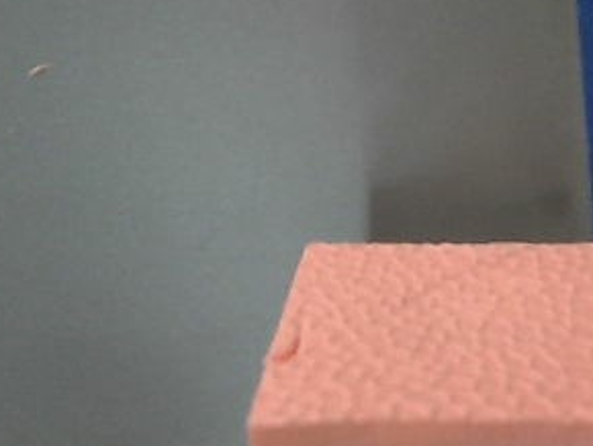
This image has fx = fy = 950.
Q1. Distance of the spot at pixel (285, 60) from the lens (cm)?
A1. 18.1 cm

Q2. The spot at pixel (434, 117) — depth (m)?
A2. 0.178 m

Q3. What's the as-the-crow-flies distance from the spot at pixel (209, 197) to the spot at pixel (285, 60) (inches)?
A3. 1.3 in

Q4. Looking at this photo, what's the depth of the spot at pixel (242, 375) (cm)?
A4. 20.1 cm

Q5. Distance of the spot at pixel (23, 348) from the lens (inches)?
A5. 8.3 in

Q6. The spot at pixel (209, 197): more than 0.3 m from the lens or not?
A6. no

